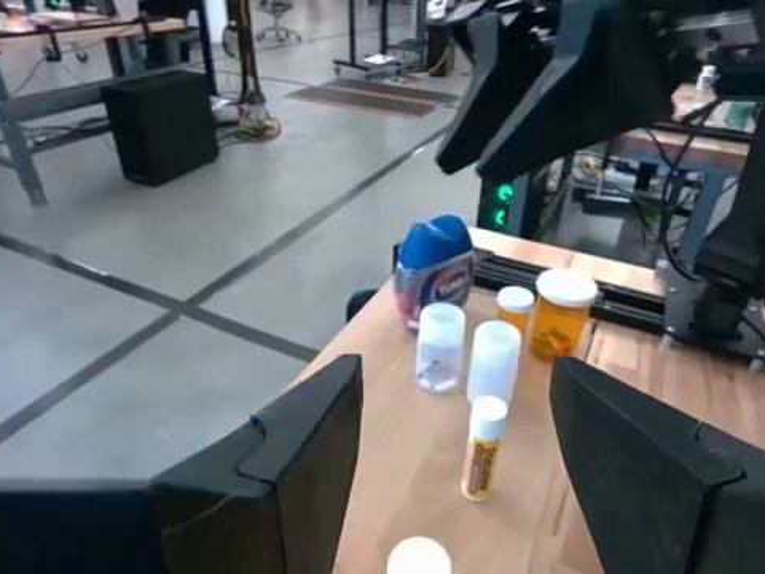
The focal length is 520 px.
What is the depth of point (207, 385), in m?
1.788
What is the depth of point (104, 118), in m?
3.245
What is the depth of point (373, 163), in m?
3.743
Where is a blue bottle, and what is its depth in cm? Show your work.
Location: (435, 252)
Opposite edges: (394, 271), (472, 271)
Size in the image = 472 - 394 = 78 px
Actual size ≈ 6.6 cm
Distance = focal length * actual size / size in the image = 520 * 6.6 / 78 = 44.0 cm
